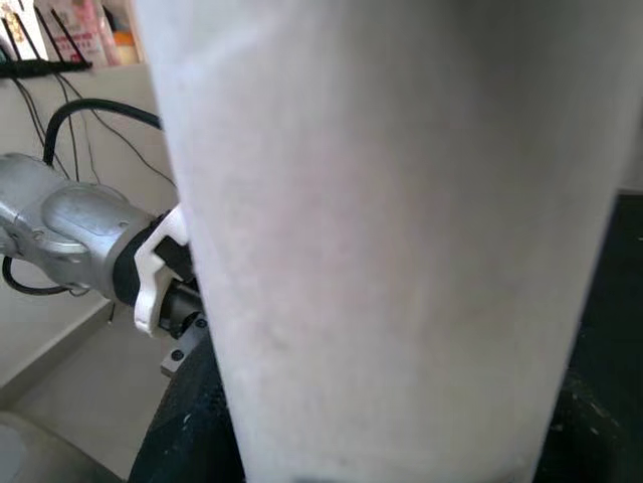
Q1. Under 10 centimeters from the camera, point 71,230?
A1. No.

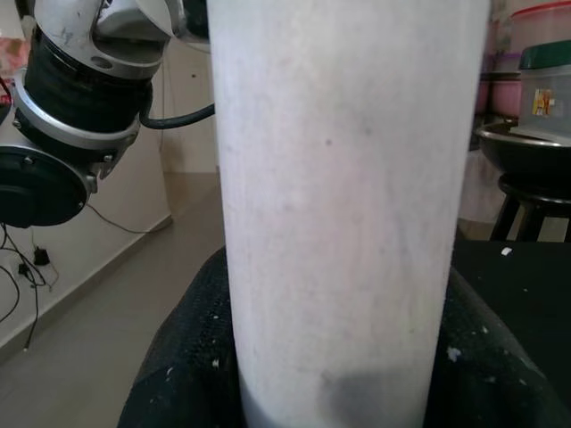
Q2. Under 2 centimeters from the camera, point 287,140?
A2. No.

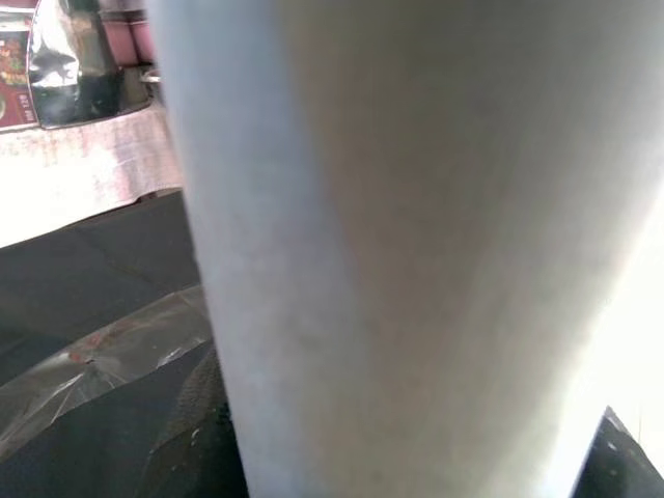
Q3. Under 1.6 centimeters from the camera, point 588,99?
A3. No.

